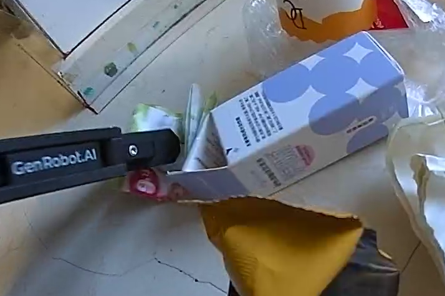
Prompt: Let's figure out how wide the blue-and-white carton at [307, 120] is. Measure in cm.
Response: Something like 4.7 cm.

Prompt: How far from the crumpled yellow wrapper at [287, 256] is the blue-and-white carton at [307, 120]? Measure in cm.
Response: That's roughly 7.2 cm.

